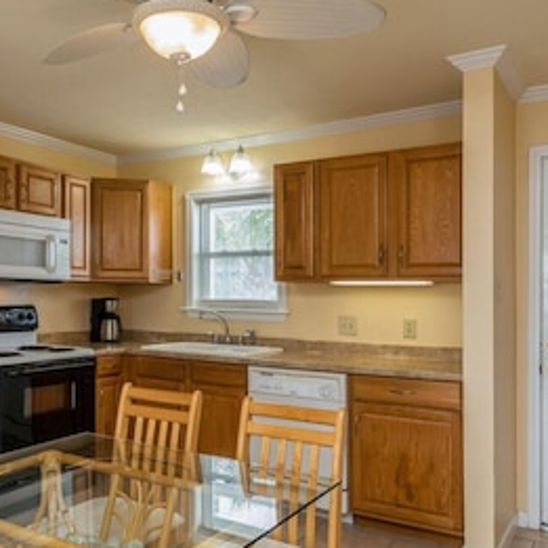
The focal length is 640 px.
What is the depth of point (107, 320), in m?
5.035
